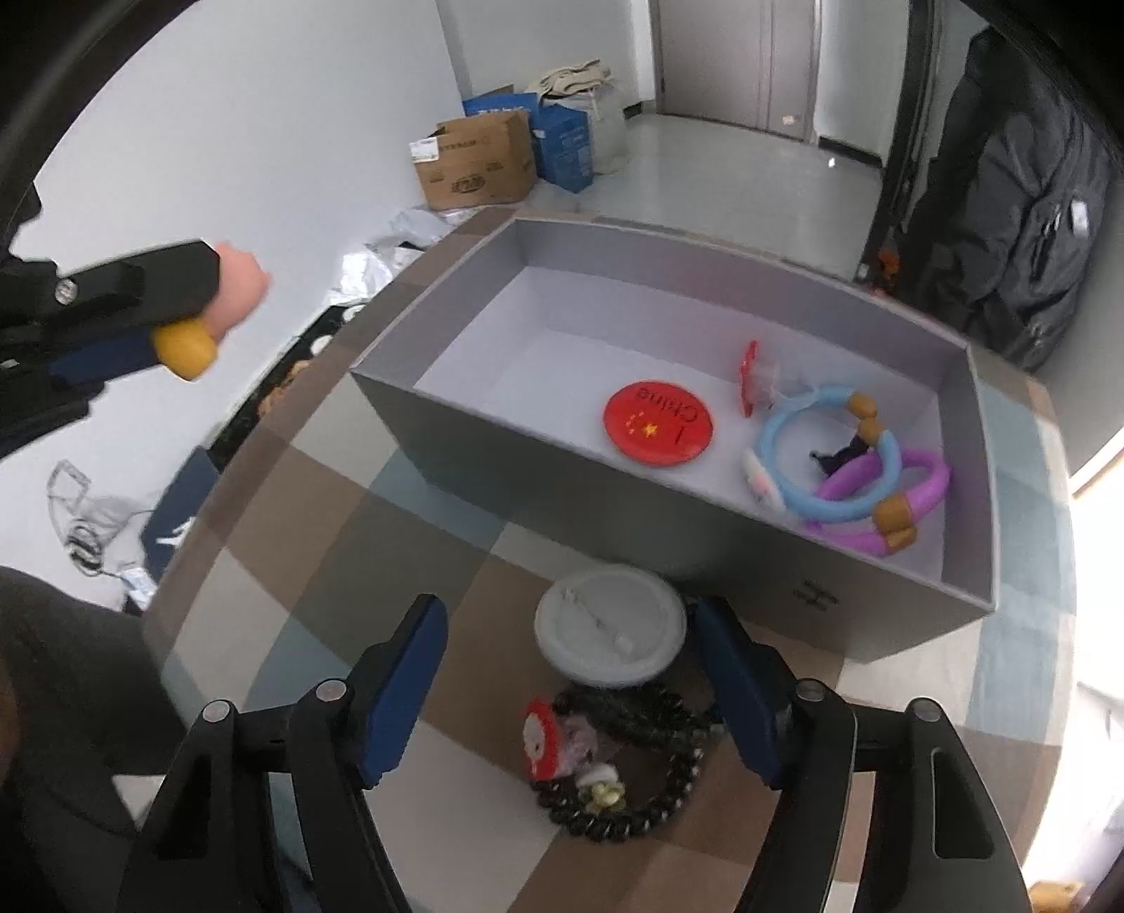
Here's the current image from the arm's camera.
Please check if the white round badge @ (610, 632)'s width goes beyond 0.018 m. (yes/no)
Yes.

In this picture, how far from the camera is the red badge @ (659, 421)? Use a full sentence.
From where the picture was taken, the red badge @ (659, 421) is about 0.16 m away.

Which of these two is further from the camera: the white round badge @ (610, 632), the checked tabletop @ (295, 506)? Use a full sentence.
In this photo, of the white round badge @ (610, 632) and the checked tabletop @ (295, 506), the more distant one is the checked tabletop.

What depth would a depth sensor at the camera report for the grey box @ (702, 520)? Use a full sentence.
From where the picture was taken, the grey box @ (702, 520) is about 0.09 m away.

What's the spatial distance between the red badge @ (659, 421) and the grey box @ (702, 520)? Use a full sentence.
The red badge @ (659, 421) and the grey box @ (702, 520) sit about 0.08 m from each other.

